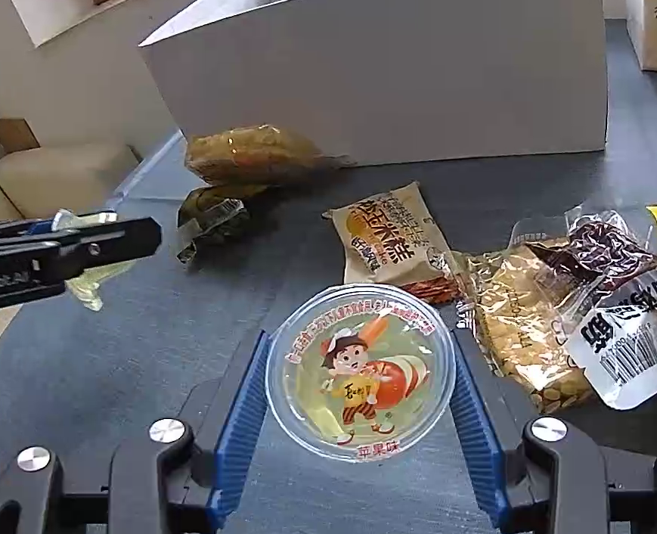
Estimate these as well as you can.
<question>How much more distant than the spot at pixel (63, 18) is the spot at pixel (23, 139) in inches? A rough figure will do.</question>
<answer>around 10 in</answer>
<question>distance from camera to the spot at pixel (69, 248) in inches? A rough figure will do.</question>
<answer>around 7 in</answer>
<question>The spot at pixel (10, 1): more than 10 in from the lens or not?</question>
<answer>yes</answer>
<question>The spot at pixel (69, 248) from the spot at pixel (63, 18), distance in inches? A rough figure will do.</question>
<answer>around 36 in</answer>
